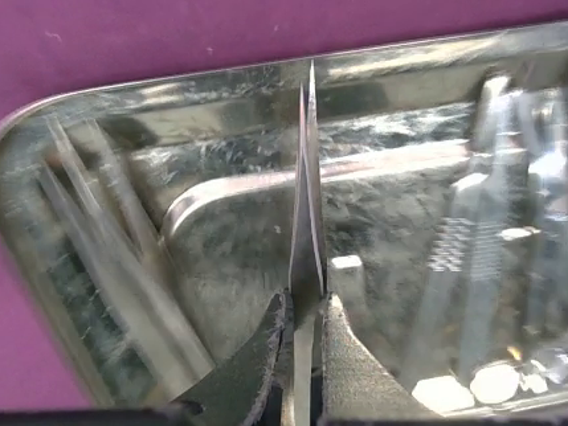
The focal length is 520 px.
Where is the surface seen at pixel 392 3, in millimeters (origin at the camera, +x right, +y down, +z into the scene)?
(27, -53, 128)

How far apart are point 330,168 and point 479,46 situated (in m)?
0.053

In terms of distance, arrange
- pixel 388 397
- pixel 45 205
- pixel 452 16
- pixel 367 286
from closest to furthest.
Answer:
pixel 388 397 < pixel 452 16 < pixel 45 205 < pixel 367 286

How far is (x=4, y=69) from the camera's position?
0.134m

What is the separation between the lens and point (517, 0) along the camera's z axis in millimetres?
127

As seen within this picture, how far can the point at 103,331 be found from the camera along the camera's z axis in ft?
0.593

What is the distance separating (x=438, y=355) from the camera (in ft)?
0.647

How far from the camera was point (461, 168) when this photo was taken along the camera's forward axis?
0.153 m

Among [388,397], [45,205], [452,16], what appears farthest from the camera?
[45,205]

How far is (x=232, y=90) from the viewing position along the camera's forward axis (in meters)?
0.138

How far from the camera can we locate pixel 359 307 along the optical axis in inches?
7.16

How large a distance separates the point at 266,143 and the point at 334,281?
2.18 inches

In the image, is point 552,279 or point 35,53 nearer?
point 35,53

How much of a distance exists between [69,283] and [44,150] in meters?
0.046

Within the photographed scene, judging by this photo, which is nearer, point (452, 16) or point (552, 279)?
point (452, 16)

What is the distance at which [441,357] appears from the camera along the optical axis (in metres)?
0.198

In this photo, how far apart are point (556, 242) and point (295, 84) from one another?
10.7 centimetres

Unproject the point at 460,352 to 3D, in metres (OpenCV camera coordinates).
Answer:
(0.069, 0.055, 0.197)

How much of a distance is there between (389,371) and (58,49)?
0.156 meters

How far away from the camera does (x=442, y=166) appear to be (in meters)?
0.152

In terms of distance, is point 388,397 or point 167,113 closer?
point 388,397

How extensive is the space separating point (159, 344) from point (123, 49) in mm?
102

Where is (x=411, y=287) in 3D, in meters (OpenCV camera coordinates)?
(0.045, 0.026, 0.178)
